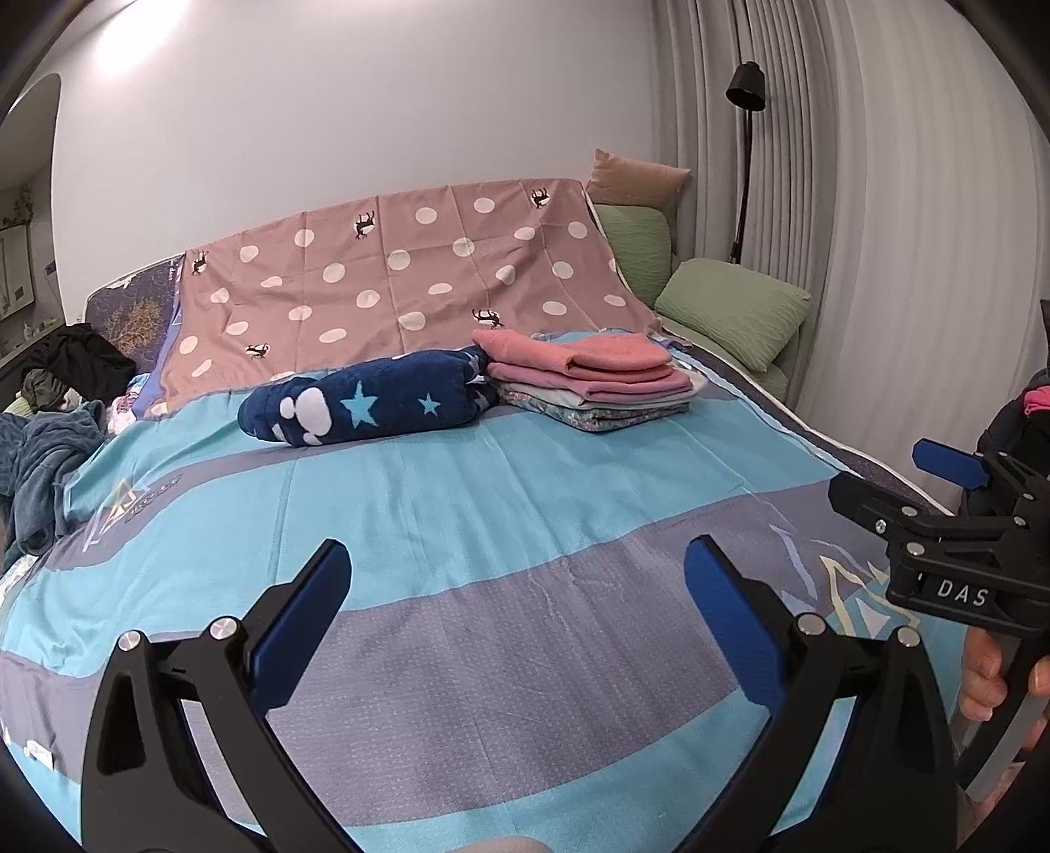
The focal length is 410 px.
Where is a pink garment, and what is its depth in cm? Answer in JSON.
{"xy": [599, 356], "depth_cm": 45.1}
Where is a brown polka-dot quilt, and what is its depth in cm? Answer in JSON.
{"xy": [377, 277], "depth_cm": 106.6}
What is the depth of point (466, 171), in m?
1.205
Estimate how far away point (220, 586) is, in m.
0.266
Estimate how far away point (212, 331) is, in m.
0.883
